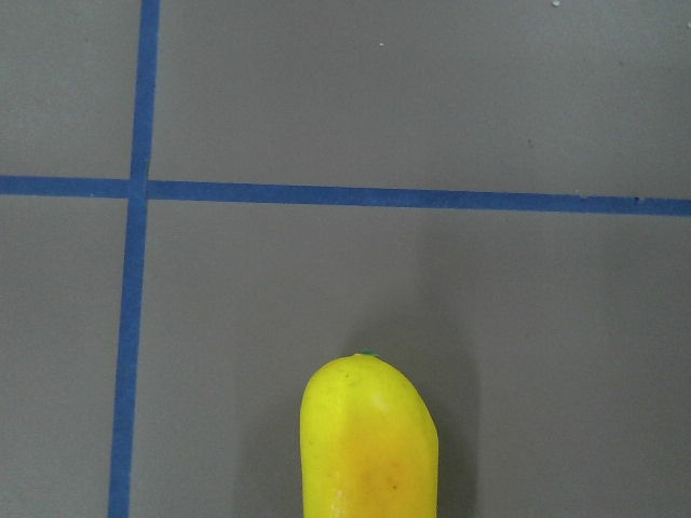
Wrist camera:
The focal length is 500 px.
What's the depth to the point at <496, 44>?
25.8cm
Give me the depth of the point at <126, 43>.
24.8cm
Could you check if the point at <513, 17> is closer to the camera than 20cm? Reply YES or NO.
NO
From the camera, how far is the point at <659, 383>?
24.9cm
How far from the camera would you say the point at <582, 278> is?
25.1cm
Find the distance between the point at <568, 342> and the camera.
24.8cm
